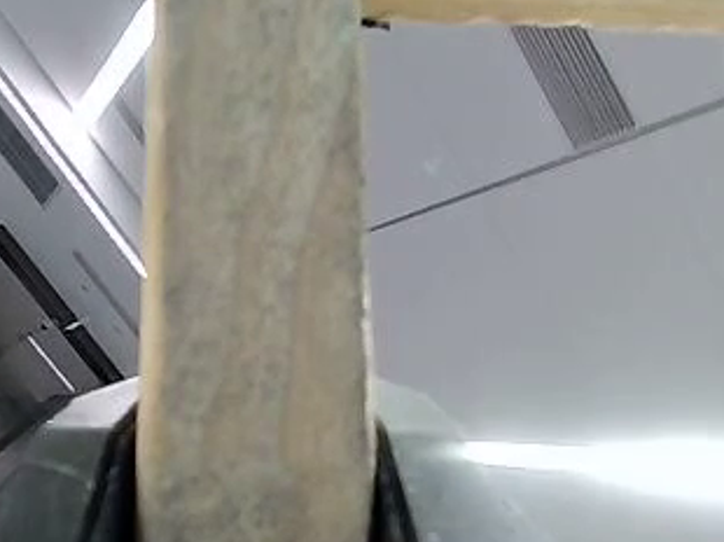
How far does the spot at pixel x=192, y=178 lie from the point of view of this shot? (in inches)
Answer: 2.9 inches.
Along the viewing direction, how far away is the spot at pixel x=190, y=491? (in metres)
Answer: 0.064 metres.
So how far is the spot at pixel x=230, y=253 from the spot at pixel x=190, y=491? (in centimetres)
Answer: 2.4 centimetres.
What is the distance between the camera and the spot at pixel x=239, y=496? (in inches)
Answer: 2.5 inches.
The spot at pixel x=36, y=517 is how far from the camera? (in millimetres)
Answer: 58 millimetres.
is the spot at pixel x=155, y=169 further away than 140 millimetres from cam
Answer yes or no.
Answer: No.
